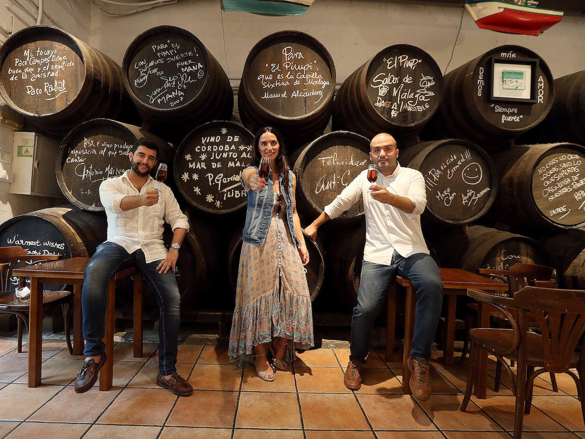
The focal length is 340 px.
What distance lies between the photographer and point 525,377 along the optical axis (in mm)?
1571

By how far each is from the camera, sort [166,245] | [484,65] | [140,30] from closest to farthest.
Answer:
1. [166,245]
2. [484,65]
3. [140,30]

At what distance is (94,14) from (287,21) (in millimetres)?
2238

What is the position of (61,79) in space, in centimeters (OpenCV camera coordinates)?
(-188, -114, 263)

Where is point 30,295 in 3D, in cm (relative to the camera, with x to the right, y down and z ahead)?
(-159, 46, 196)

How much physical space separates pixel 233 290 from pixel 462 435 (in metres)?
1.64

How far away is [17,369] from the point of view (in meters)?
2.14

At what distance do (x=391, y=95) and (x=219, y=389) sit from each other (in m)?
2.49

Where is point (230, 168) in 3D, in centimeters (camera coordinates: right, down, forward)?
(-49, -40, 262)

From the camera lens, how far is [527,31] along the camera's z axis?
3255 mm

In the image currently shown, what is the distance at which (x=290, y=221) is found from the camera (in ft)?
7.49

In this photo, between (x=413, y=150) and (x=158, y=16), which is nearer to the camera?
(x=413, y=150)

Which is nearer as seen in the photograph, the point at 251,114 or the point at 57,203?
the point at 251,114

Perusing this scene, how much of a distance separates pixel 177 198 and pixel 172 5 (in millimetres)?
2517

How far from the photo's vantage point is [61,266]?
2057 millimetres

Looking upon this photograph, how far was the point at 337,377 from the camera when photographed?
226 cm

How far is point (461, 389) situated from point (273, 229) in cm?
157

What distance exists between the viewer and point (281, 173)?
2318 millimetres

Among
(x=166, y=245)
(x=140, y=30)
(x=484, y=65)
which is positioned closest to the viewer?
(x=166, y=245)

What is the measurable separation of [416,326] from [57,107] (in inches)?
124

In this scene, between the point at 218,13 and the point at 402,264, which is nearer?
the point at 402,264

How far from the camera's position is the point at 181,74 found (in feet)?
8.78

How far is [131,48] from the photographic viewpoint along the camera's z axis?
2.68m
